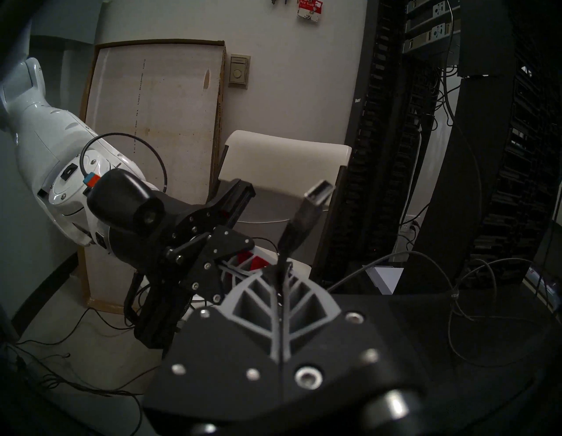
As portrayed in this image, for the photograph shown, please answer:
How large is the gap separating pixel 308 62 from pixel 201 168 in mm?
672

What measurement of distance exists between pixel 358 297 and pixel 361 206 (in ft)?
2.551

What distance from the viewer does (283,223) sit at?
119.1 cm

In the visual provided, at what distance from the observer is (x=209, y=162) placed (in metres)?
0.887

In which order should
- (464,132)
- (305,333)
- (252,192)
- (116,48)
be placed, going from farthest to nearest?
(116,48)
(464,132)
(252,192)
(305,333)

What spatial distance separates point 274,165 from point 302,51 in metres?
0.556

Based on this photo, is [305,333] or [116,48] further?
[116,48]

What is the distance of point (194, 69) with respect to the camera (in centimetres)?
80.4

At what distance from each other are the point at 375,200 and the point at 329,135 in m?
0.384

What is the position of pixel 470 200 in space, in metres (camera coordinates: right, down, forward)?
(0.347, -0.021, 0.337)

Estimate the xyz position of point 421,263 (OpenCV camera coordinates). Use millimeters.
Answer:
(326, 115, 454)

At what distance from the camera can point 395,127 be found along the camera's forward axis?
0.867 metres

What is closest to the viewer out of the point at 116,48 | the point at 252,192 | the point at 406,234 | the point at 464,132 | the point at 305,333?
the point at 305,333

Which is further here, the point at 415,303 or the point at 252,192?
the point at 415,303

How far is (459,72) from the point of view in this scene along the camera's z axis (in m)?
0.338

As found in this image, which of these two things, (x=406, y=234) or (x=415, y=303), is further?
(x=406, y=234)

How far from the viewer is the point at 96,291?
3.053 feet

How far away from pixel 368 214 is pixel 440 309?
2.442ft

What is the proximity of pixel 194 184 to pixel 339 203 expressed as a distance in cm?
67.1

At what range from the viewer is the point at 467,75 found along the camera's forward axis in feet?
1.055

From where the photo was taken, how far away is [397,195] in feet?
3.290

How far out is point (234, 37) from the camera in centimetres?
83.8

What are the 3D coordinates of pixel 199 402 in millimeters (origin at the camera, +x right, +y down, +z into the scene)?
(-19, 45, 43)
